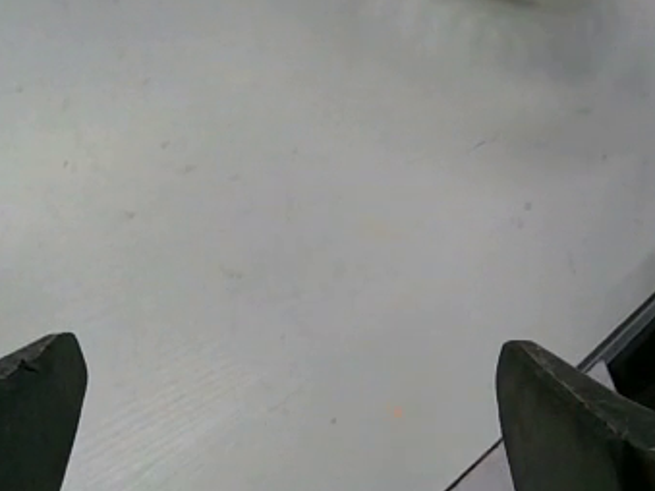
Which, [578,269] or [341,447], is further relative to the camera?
[578,269]

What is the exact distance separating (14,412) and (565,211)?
1.477 feet

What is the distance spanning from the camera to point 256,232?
0.37 meters

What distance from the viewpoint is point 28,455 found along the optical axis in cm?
12.2

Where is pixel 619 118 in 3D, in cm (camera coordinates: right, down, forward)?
(21.8, -9.4, 57.1)

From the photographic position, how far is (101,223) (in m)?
0.32

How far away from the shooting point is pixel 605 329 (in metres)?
0.52

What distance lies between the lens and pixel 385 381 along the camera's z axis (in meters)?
0.40

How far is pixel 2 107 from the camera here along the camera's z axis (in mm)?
306

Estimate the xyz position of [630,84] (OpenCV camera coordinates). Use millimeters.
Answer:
(233, -124, 589)

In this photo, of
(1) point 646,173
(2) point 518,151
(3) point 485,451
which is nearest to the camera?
(3) point 485,451

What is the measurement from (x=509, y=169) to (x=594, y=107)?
0.380 ft

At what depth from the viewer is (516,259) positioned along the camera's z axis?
1.556 ft

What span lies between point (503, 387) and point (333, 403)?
9.21 inches

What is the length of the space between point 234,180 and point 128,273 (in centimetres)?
7.2

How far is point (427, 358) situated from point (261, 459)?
0.382 feet

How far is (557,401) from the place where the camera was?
11.3cm

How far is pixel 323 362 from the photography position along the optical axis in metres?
0.38

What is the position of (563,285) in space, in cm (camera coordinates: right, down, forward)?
(15.4, 2.6, 49.8)

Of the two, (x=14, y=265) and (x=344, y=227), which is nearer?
(x=14, y=265)

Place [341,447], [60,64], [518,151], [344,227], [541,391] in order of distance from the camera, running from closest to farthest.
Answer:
[541,391] → [60,64] → [341,447] → [344,227] → [518,151]

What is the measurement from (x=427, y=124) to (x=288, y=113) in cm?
9.8
